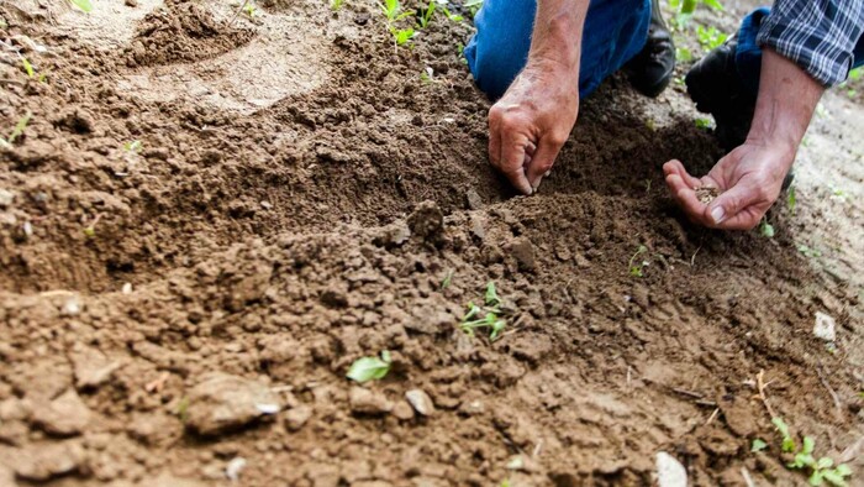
When the small rock in soil @ 226,403 and the small green plant @ 485,315 are compared by camera distance, the farther is the small green plant.
Looking through the camera, point 757,189 is about thirty-nine inches away.
Looking through the camera, point 277,404 is about twenty-seven inches away.
As the crow flies, the small green plant @ 485,315 to the small rock in soil @ 226,403 is ten inches.
